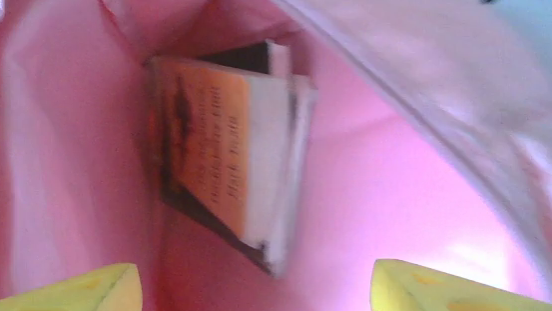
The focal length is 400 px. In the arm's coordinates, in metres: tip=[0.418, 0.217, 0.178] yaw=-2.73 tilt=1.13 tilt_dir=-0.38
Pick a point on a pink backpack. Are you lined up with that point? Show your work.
Pink backpack: pixel (471, 211)
Going straight down, the gripper lands at: (543, 253)
Gap right in the image ≈ -0.028 m
Gap up in the image ≈ 0.020 m
Image right, in the arm's axes = (cos(yaw), sin(yaw)) = (cos(-2.73), sin(-2.73)) = (-0.916, -0.400)
Image up, in the arm's axes = (-sin(yaw), cos(yaw)) = (0.400, -0.916)
Move = gap right * image right + gap up * image up = -0.028 * (-0.916, -0.400) + 0.020 * (0.400, -0.916) = (0.034, -0.007) m
New position = tip + move = (0.418, 0.217) + (0.034, -0.007) = (0.452, 0.210) m
Length of the move = sqrt(0.034^2 + (-0.007)^2) = 0.035 m
Lined up (within 0.02 m)? 0.035 >= 0.02, so no
